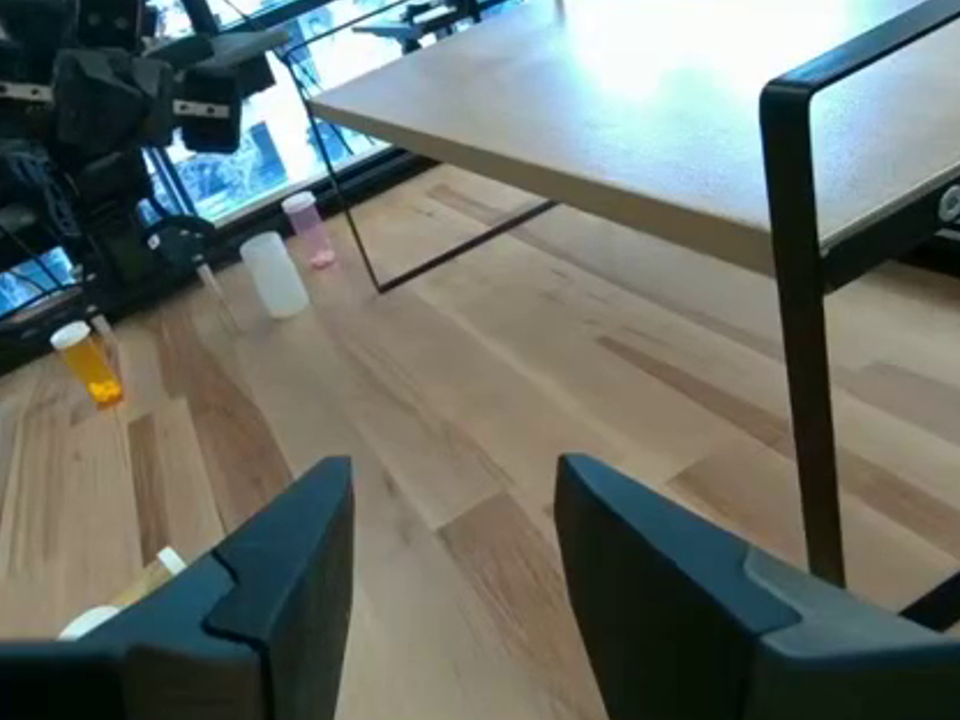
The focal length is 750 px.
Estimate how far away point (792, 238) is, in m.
0.149
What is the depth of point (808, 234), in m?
0.148
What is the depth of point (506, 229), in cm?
56.1
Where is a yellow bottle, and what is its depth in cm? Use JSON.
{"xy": [75, 342], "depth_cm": 54.2}
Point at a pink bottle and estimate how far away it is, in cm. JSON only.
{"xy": [301, 208], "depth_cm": 66.1}
